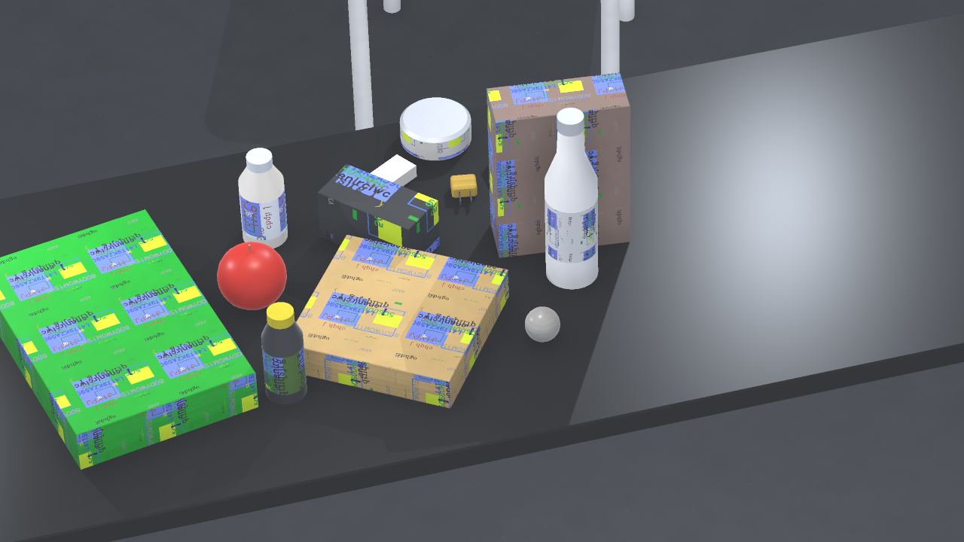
Q: How far back from the lens is the spot at column 142, row 287? Give it in m. A rough figure will do.
A: It's roughly 4.3 m from the lens.
Q: In this picture, how far from the camera is the ball at column 542, row 324? Give it in m. A rough figure will do.
A: Around 4.3 m.
Q: How far away does the bottle at column 262, row 200 sit from the point where this was shot? Give it in m. A rough figure will do.
A: I'd say 4.4 m.
Q: What's the camera depth reading for the spot at column 593, row 158? Give it in m. A rough figure will do.
A: 4.4 m or so.
Q: I want to know how far the spot at column 442, row 386 is from the camera. Give it in m. A rough figure will do.
A: The camera is 4.2 m from the spot at column 442, row 386.
Q: How far is the box at column 535, row 150 from me, looking through this camera? Give it in m. A rough figure will do.
A: I'd say 4.4 m.
